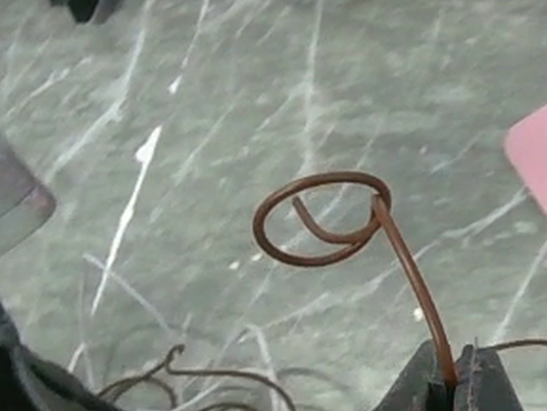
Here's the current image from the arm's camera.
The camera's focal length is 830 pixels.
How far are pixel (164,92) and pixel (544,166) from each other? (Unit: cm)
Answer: The distance is about 21.3 cm.
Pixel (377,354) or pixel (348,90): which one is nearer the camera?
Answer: That's pixel (377,354).
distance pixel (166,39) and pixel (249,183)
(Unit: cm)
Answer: Around 11.6 cm.
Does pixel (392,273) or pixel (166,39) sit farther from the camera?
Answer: Pixel (166,39) is deeper.
